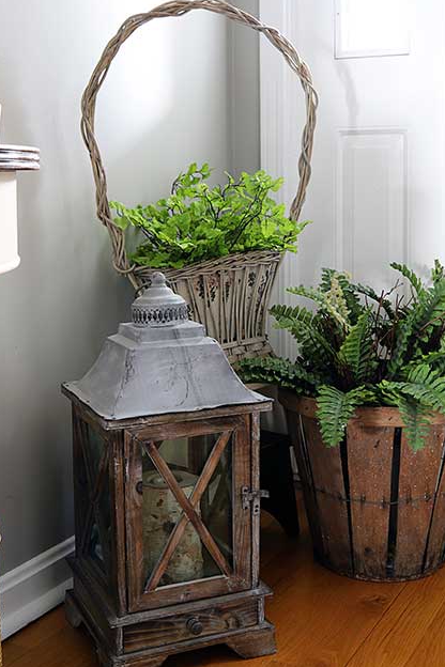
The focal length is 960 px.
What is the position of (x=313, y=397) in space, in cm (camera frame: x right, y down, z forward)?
(16, 11, 165)

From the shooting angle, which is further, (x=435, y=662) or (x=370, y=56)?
(x=370, y=56)

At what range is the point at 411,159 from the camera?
1999mm

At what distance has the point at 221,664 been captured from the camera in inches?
55.7

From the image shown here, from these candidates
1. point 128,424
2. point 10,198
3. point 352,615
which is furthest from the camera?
point 352,615

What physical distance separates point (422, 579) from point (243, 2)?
1.27m

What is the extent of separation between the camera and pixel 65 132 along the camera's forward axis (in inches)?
62.9

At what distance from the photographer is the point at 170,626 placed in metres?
1.37

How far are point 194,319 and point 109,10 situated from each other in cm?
58

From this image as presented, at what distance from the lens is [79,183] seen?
1646 mm

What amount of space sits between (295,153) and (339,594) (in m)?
0.95

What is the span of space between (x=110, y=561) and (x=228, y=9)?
3.04ft

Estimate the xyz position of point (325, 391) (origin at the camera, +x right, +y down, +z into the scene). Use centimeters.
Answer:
(17, 9, 155)

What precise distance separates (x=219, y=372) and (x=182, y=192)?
44 cm

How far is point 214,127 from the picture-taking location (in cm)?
210

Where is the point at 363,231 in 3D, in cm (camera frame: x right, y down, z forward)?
(30, -22, 207)

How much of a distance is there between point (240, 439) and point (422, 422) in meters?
0.33

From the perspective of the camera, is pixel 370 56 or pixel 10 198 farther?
pixel 370 56

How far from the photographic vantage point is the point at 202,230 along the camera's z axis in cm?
163

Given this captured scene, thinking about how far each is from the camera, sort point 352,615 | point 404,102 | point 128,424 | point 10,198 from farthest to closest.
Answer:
1. point 404,102
2. point 352,615
3. point 128,424
4. point 10,198

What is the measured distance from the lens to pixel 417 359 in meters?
1.65

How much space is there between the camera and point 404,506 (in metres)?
1.62

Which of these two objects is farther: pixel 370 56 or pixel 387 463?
pixel 370 56
